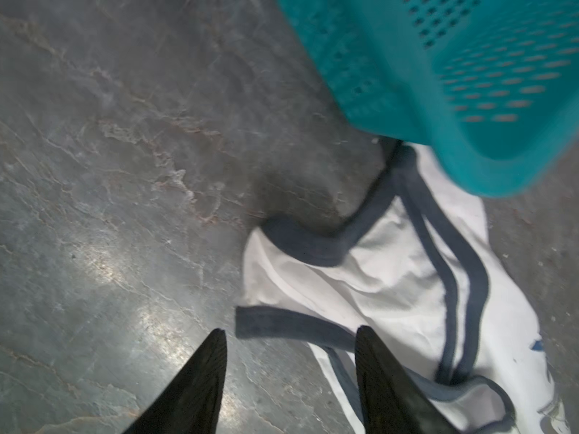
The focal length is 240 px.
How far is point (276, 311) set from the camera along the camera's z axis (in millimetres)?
181

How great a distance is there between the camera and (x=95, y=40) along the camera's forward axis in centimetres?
13.5

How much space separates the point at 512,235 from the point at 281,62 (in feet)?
0.88

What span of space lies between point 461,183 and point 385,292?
13.9 centimetres

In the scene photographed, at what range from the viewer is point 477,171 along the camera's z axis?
3.45 inches

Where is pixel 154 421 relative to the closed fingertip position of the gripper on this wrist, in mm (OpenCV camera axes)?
(-33, -3, -38)

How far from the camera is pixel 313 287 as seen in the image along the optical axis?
188 millimetres

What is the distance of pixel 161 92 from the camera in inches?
5.77

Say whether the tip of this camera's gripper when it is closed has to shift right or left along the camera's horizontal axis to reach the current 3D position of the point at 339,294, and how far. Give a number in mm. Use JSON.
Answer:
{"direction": "right", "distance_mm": 39}

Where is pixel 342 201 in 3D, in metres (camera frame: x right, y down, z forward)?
(0.041, -0.012, 0.187)

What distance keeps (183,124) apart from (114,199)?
59mm

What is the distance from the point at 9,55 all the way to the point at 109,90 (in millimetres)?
46

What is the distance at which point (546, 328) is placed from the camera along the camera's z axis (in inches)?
10.72

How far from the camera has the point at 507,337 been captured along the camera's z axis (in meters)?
0.25

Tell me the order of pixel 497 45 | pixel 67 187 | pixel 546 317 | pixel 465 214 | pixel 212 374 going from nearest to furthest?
pixel 212 374
pixel 67 187
pixel 497 45
pixel 465 214
pixel 546 317

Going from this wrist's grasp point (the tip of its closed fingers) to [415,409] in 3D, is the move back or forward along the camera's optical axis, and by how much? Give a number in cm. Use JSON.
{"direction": "back", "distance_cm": 3.9}

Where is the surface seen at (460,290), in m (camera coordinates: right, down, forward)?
(0.161, 0.065, 0.229)

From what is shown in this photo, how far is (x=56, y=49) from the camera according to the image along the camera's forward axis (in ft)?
0.43

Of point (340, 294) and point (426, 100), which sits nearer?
point (426, 100)

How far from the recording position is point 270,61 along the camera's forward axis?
16.2 centimetres

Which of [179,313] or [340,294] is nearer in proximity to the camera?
[179,313]

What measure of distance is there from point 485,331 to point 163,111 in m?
0.34

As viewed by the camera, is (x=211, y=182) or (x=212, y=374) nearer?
(x=212, y=374)

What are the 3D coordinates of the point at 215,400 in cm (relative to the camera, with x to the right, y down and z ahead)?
(-2.5, 5.8, 8.3)

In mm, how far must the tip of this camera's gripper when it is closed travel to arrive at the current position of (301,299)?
91

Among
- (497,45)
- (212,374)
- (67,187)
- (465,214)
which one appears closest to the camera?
(212,374)

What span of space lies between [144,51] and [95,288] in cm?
13.6
